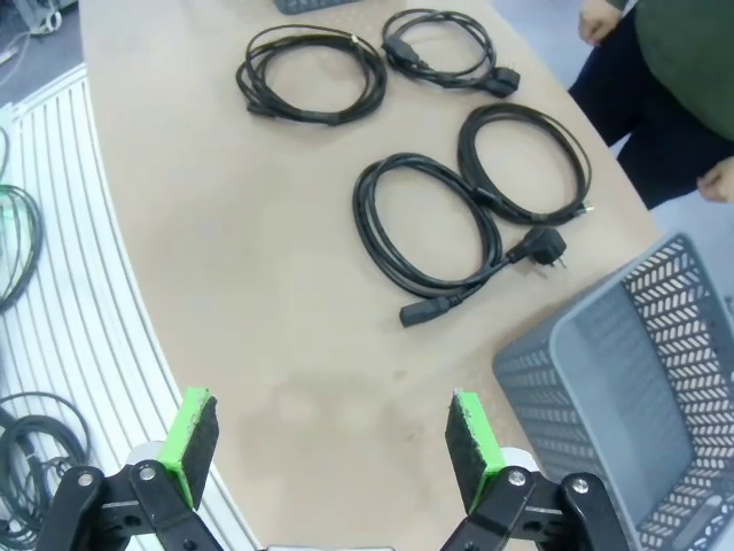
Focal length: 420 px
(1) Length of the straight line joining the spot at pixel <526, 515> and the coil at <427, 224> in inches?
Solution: They're about 14 inches apart.
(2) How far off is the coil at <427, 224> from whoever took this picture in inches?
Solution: Approximately 17 inches.
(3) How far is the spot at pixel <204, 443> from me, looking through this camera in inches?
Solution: I'd say 4 inches.
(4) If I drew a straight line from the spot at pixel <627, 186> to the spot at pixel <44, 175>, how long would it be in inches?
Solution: It comes to 35 inches.
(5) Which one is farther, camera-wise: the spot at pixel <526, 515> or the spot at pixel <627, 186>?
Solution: The spot at pixel <627, 186> lies farther out.
